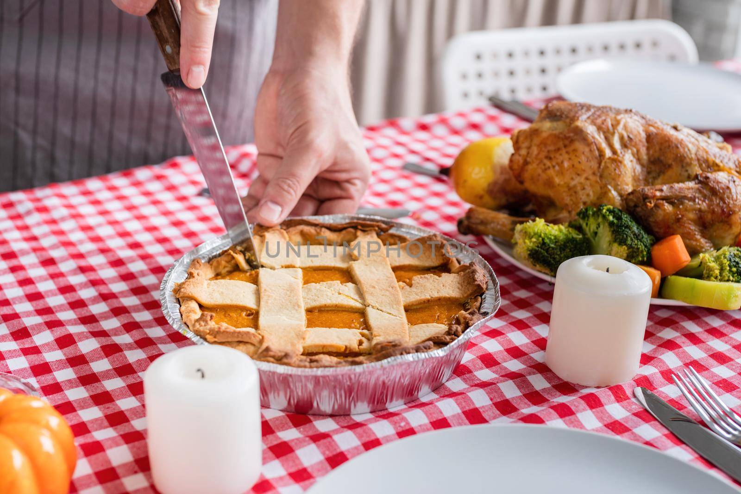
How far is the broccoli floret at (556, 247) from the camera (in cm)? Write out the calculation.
Edge pixels: (513, 247), (590, 247)
True size parallel to the image plane ≈ 5.6 cm
Size in pixels = 590 − 513 = 77 px
Focal length ≈ 1560 px
Distance from the camera = focal length × true size ÷ size in pixels = 1560 × 5.6 ÷ 77 = 113.5 cm
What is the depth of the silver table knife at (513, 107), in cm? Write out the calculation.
Edge pixels: (489, 96), (536, 117)
True size parallel to the image plane ≈ 4.9 cm
Size in pixels = √((536 − 489)² + (117 − 96)²) = 51 px
Distance from the camera = focal length × true size ÷ size in pixels = 1560 × 4.9 ÷ 51 = 149.9 cm
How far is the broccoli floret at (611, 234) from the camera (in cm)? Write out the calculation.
Edge pixels: (578, 223), (655, 242)
True size parallel to the image plane ≈ 5.7 cm
Size in pixels = √((655 − 578)² + (242 − 223)²) = 79 px
Distance from the camera = focal length × true size ÷ size in pixels = 1560 × 5.7 ÷ 79 = 112.6 cm
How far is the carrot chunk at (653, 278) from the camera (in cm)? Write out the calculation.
Edge pixels: (641, 265), (655, 297)
True size parallel to the image plane ≈ 2.6 cm
Size in pixels = √((655 − 641)² + (297 − 265)²) = 35 px
Distance from the camera = focal length × true size ÷ size in pixels = 1560 × 2.6 ÷ 35 = 115.9 cm
